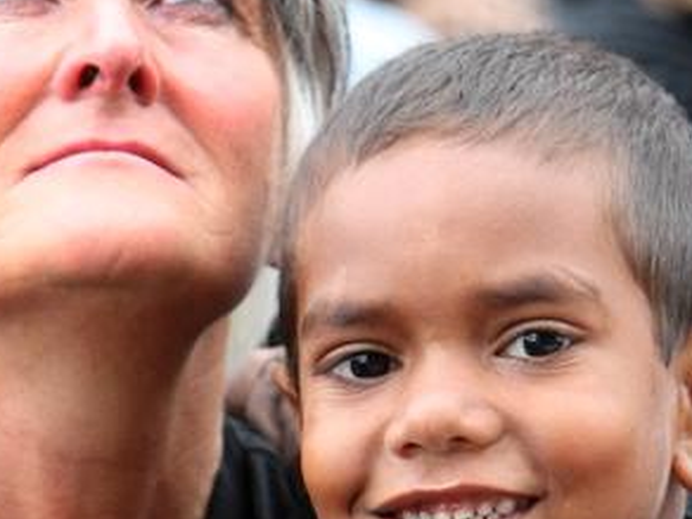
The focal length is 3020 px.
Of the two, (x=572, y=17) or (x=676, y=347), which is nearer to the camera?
(x=676, y=347)

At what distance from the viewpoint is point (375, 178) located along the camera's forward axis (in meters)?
2.53

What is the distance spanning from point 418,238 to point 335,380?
15 cm

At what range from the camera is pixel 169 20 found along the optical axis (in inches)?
113

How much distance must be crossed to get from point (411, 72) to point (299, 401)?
0.99 ft

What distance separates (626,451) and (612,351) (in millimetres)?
82

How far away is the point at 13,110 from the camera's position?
9.06 ft

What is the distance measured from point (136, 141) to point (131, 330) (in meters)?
0.19

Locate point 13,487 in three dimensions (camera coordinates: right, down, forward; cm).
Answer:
(-32, 22, 292)

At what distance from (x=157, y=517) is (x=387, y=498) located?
585 mm

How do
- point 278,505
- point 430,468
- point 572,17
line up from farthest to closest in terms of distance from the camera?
1. point 572,17
2. point 278,505
3. point 430,468

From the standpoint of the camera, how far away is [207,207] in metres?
2.77

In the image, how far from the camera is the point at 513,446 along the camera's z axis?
7.94ft

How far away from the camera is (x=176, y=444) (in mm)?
2991

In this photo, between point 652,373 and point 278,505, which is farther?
point 278,505

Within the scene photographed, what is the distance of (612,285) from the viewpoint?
2476mm

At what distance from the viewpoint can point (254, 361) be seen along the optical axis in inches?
128

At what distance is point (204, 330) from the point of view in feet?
9.48

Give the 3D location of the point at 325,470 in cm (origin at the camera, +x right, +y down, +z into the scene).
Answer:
(-2, 18, 252)

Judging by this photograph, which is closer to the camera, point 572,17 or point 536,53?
point 536,53

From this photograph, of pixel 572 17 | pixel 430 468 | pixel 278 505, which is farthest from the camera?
pixel 572 17

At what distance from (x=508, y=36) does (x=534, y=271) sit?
319 mm

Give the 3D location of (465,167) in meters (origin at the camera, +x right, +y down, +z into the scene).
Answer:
(0.10, -0.08, 2.49)
